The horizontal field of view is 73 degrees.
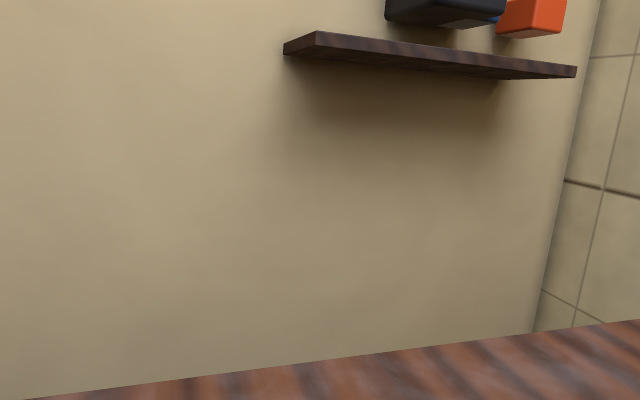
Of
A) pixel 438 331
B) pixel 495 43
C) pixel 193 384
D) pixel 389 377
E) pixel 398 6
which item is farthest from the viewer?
pixel 438 331

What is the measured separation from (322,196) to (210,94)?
0.907 feet

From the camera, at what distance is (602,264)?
36.65 inches

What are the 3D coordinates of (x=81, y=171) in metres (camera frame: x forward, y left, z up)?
(0.685, 0.380, 0.045)

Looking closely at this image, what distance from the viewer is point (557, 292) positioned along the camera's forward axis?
3.408 feet

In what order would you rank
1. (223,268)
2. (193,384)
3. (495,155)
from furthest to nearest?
(495,155) > (223,268) > (193,384)

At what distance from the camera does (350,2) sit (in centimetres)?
75.9

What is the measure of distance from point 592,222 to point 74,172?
1033 millimetres

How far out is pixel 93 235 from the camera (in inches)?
28.10

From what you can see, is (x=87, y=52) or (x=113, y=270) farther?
(x=113, y=270)

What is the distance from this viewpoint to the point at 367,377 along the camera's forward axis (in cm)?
32.2

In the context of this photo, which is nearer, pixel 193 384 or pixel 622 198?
pixel 193 384

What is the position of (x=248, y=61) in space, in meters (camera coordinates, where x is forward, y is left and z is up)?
(0.727, 0.121, 0.234)

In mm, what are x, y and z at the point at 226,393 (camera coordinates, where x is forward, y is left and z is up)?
(292, 64, -132)

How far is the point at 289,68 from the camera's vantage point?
0.75 meters

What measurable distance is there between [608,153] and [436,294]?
1.558 ft

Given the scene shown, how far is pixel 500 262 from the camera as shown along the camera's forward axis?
3.341ft

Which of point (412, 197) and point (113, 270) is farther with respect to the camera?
point (412, 197)

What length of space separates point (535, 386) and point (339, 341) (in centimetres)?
63.0

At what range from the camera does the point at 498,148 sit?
36.92 inches

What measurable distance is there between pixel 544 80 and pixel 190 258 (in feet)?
2.70

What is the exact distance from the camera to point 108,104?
675mm

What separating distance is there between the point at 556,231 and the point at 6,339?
1.15m
